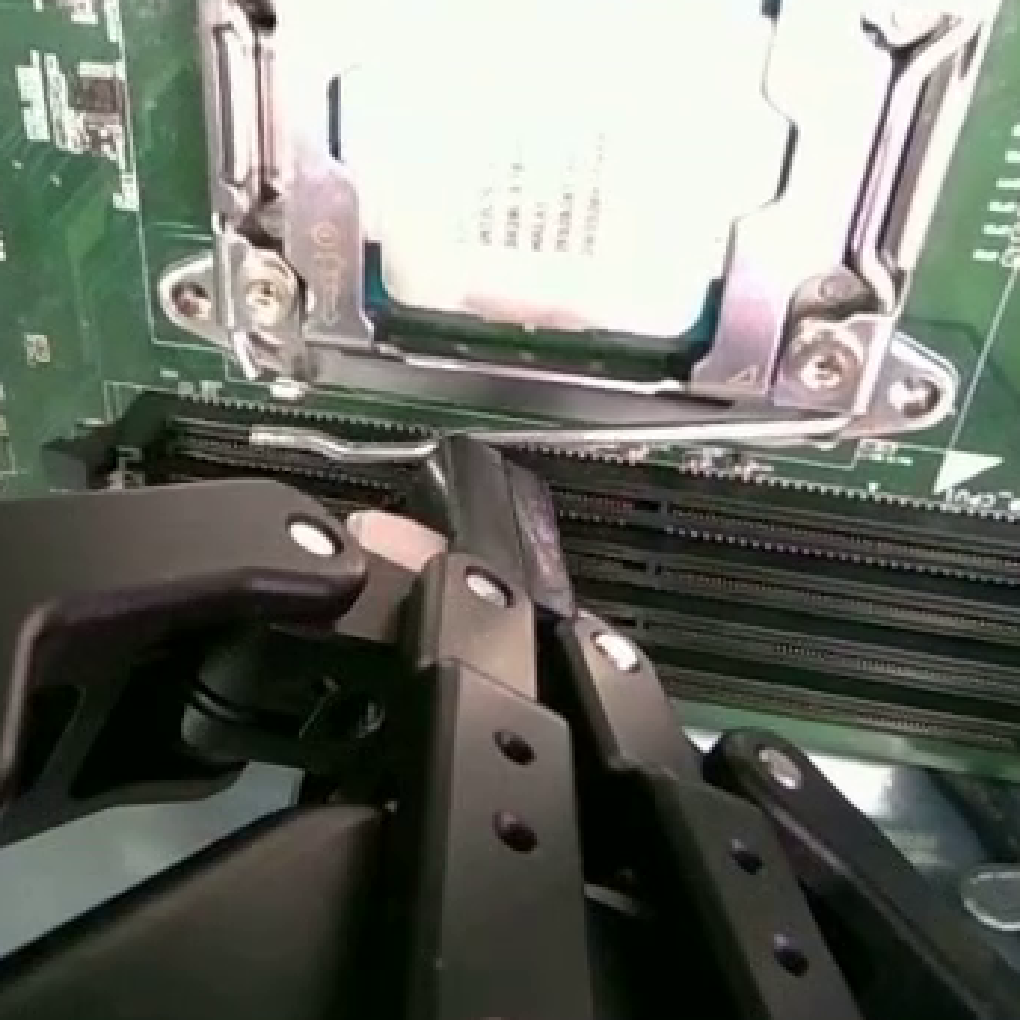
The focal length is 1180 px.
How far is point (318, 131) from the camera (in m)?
0.137
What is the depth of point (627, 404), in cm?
15.4
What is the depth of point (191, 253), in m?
0.158
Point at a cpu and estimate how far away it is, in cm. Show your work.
Pixel: (558, 128)
Endpoints: (377, 107), (785, 144)
Size in pixels = √((785 - 377)² + (144 - 107)²) = 410 px
Physical size ≈ 4.5 cm
Distance = focal length × physical size / size in pixels = 1180 × 4.5 / 410 = 13.0 cm
